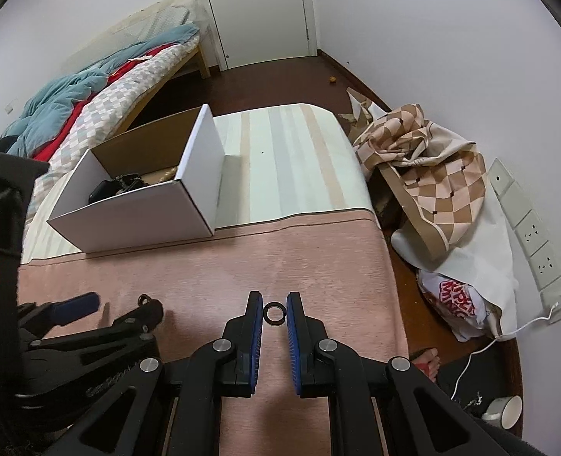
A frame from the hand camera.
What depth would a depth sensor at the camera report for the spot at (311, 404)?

117 mm.

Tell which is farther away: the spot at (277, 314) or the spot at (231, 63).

The spot at (231, 63).

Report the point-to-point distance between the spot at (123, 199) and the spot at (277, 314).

141 mm.

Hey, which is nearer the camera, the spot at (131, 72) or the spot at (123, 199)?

The spot at (123, 199).

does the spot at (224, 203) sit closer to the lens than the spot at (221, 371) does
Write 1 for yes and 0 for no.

0

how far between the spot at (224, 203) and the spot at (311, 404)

182 mm.

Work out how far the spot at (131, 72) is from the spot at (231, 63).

1352 mm.

